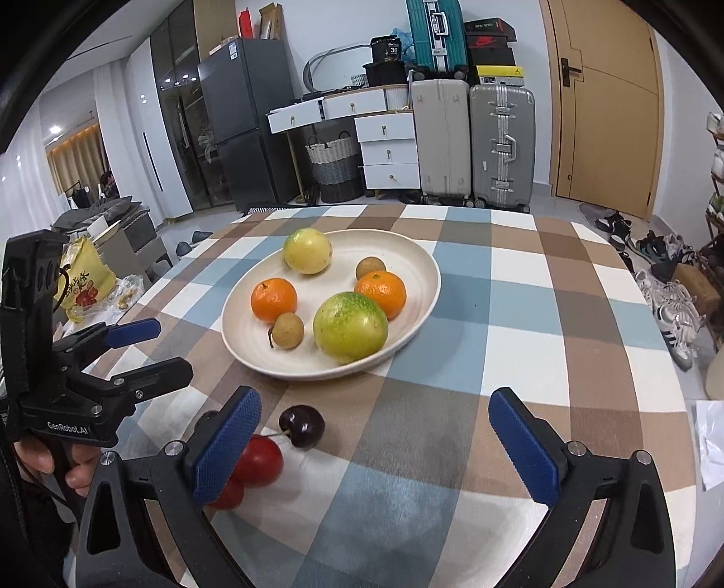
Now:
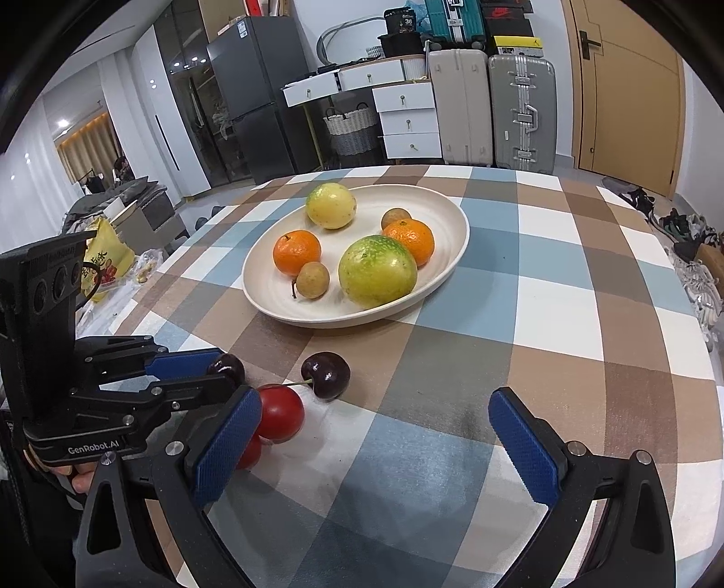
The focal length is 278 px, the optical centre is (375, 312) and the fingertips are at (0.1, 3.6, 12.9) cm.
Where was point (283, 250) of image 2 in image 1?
[261, 299]
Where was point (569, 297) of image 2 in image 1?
[537, 343]
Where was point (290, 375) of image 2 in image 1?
[268, 424]
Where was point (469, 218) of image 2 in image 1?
[441, 268]
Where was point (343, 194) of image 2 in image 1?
[319, 241]
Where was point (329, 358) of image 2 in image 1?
[305, 411]
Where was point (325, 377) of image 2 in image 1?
[302, 428]
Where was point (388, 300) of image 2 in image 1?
[359, 357]
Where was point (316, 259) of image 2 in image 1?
[292, 309]
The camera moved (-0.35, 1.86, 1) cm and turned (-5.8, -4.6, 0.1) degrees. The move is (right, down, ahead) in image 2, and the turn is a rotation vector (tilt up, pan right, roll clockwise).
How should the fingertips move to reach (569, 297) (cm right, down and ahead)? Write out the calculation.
Match in image 1: (537, 343)
Lens distortion: too large to triangulate
Depth by eye ≈ 18.1 cm
Right of the camera ≈ 15.3 cm
Down from the camera ≈ -1.2 cm
From the fingertips = (right, down, depth) - fingertips = (15.3, -1.2, 18.1) - (0.1, 3.6, 12.9) = (15.2, -4.8, 5.2) cm
Would closing now pinch that exact spot? no
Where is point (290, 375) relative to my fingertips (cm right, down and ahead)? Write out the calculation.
Match in image 1: (268, 424)
Lens distortion: too large to triangulate
Depth by eye ≈ 18.7 cm
Right of the camera ≈ -6.0 cm
Down from the camera ≈ 4.4 cm
From the fingertips = (right, down, depth) - fingertips = (-6.0, 4.4, 18.7) - (0.1, 3.6, 12.9) = (-6.1, 0.8, 5.8) cm
Would closing now pinch that exact spot? no
